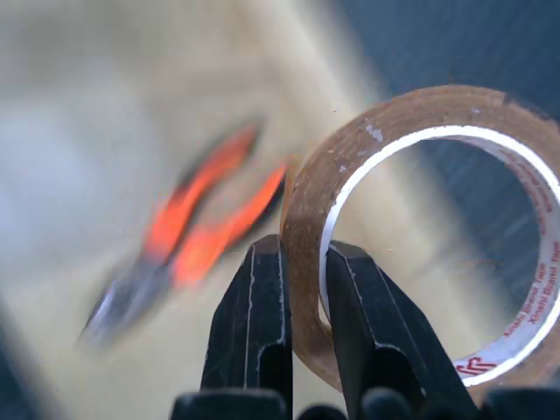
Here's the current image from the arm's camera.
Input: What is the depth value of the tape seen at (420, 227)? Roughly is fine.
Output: Approximately 267mm.
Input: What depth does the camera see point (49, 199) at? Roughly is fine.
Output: Approximately 175mm.
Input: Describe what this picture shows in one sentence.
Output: A black gripper holds a roll of brown tape by its rim, above a pale surface where a blurry pair of pliers with orange and black handles is lying.
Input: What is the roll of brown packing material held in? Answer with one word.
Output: Gripper
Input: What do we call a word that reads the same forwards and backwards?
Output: It is called a palindrome.
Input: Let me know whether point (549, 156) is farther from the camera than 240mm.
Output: No.
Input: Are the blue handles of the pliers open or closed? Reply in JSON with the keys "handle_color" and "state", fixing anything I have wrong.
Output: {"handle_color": "orange and black, not blue", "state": "open"}
